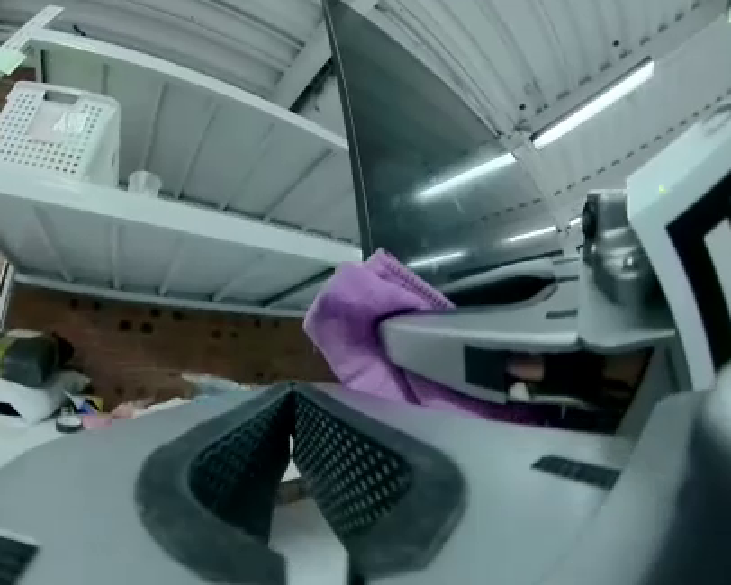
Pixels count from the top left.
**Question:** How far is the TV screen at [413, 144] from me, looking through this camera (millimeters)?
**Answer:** 272 millimeters

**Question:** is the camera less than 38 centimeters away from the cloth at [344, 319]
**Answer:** yes

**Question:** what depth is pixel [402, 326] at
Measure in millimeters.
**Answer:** 141 millimeters

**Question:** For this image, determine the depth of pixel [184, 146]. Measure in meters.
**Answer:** 0.655 meters

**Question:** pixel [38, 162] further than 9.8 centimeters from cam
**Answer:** yes

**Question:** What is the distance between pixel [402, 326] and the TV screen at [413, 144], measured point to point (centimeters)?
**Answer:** 21.9 centimeters

